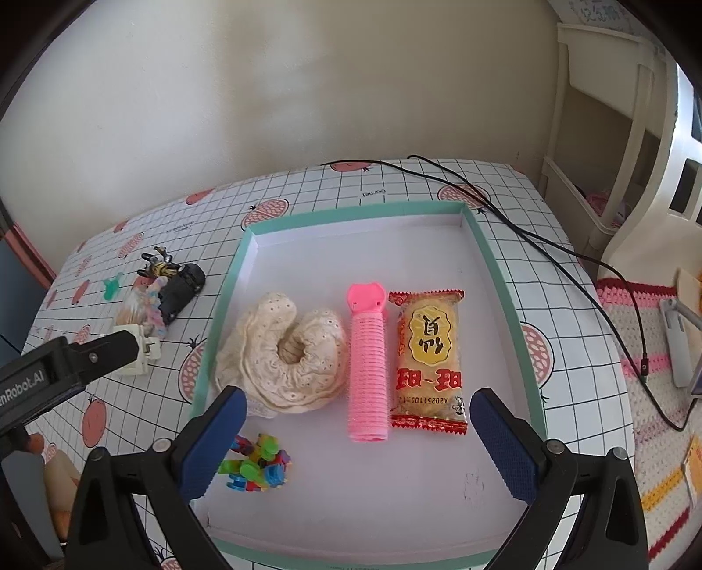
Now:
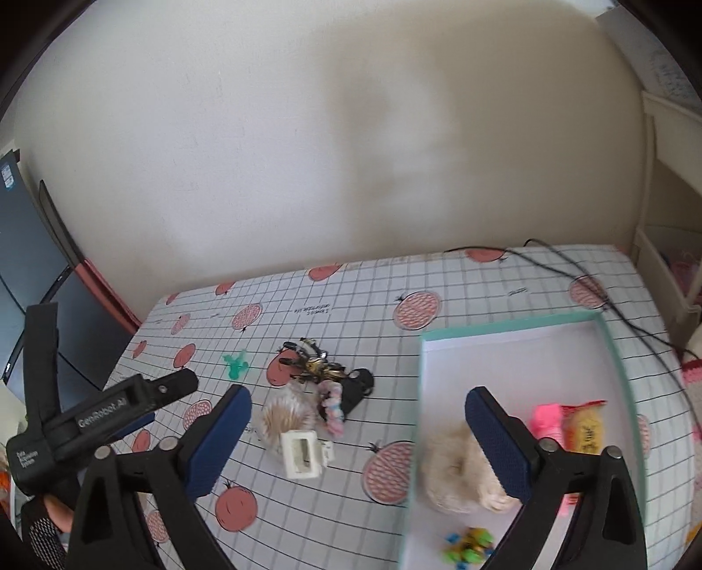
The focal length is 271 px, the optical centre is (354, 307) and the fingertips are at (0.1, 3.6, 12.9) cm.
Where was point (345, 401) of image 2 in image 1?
[170, 295]
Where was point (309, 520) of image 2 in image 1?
[138, 425]
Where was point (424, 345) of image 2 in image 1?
[253, 238]
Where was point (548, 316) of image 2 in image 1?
[394, 205]
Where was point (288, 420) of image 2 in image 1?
[128, 321]
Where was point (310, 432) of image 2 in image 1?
[135, 325]
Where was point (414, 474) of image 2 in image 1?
[206, 362]
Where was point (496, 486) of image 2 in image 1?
[276, 374]
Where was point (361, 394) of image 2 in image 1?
[192, 292]
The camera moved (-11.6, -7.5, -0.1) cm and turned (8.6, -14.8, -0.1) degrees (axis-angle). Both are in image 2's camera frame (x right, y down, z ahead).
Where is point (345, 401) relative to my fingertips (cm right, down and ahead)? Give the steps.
In image 1: (170, 295)
Lens distortion: too large to triangulate
Estimated depth ≈ 28.2 cm
Right of the camera ≈ -1.1 cm
Down from the camera ≈ 10.3 cm
From the fingertips = (right, down, depth) − fingertips = (-1.1, 10.3, 28.2) − (0.1, 3.6, 12.9) = (-1.2, 6.7, 15.3) cm
Between the fingers? no
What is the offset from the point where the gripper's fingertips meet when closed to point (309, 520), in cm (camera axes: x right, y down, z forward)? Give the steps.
In image 1: (138, 425)
Lens distortion: too large to triangulate
Estimated depth ≈ 21.2 cm
Right of the camera ≈ -4.6 cm
Down from the camera ≈ 22.0 cm
From the fingertips = (right, down, depth) − fingertips = (-4.6, 22.0, 21.2) − (0.1, 3.6, 12.9) = (-4.7, 18.4, 8.3) cm
Between the fingers? no
